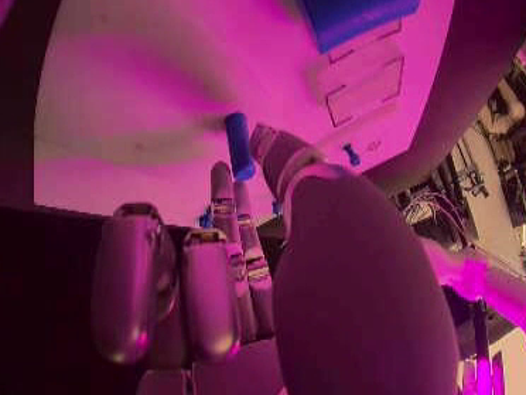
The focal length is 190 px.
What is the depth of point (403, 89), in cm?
16.2
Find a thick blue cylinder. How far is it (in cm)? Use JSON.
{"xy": [243, 169], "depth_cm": 11.8}
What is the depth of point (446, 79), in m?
0.162
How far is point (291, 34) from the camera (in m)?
0.095
